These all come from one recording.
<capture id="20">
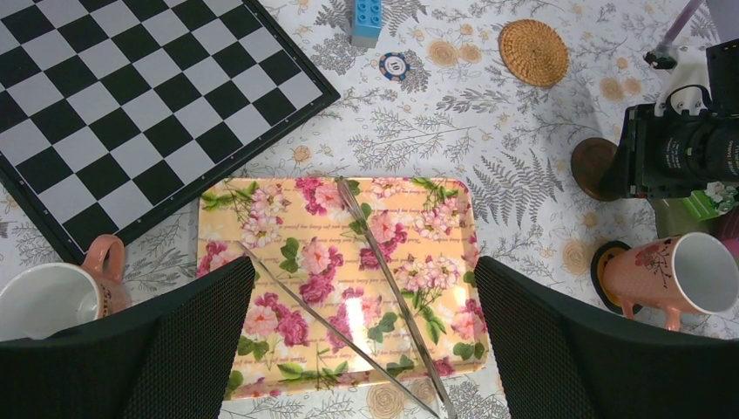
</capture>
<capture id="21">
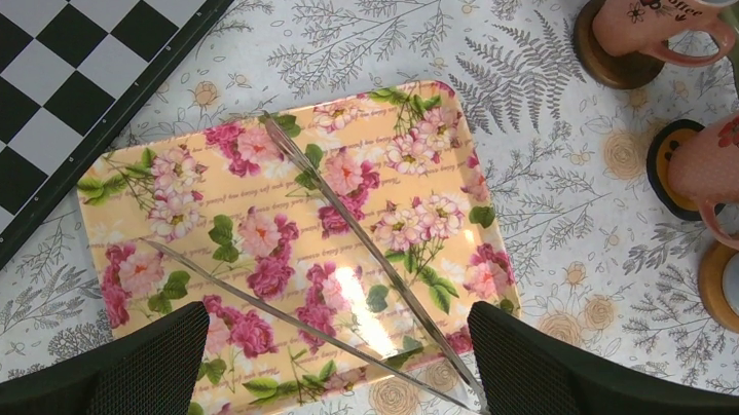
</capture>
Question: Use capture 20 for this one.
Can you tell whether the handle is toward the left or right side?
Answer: Left.

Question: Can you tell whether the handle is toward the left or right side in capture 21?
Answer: Right.

